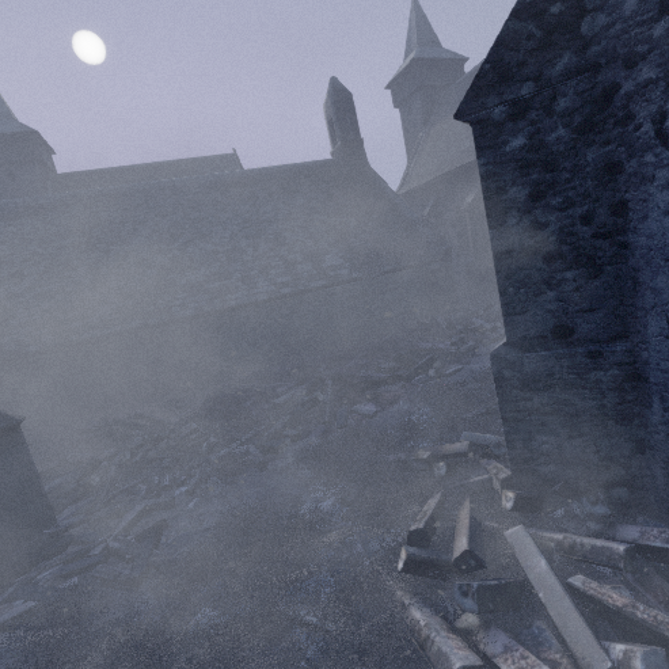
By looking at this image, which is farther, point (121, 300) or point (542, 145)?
point (121, 300)

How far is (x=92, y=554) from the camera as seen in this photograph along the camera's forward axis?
6756 millimetres

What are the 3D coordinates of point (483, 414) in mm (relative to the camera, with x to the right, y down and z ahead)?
(2760, 1476, 7718)

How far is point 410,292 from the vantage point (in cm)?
1911

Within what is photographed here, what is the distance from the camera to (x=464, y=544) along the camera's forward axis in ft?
13.4

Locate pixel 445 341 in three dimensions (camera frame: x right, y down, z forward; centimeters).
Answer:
(399, 25, 1509)

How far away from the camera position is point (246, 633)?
4.29m

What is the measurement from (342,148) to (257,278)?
33.3 feet

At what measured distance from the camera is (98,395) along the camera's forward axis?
52.1ft

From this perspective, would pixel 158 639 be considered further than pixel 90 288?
No

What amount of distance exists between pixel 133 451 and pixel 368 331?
1074 centimetres

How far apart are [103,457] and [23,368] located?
24.2ft

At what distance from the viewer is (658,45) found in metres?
3.13

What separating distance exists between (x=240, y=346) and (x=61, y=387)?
5.94 m

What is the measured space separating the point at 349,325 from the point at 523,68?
577 inches

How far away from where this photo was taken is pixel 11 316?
15971mm

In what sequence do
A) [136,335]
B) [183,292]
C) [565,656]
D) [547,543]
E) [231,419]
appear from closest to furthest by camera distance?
[565,656]
[547,543]
[231,419]
[136,335]
[183,292]

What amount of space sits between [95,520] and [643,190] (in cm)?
916

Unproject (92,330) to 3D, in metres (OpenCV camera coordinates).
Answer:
(-8.17, -0.12, 15.73)

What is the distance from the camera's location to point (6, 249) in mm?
18361

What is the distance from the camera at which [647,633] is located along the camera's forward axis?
3079mm

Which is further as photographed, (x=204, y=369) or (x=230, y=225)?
(x=230, y=225)

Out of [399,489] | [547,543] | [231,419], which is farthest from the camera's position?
[231,419]
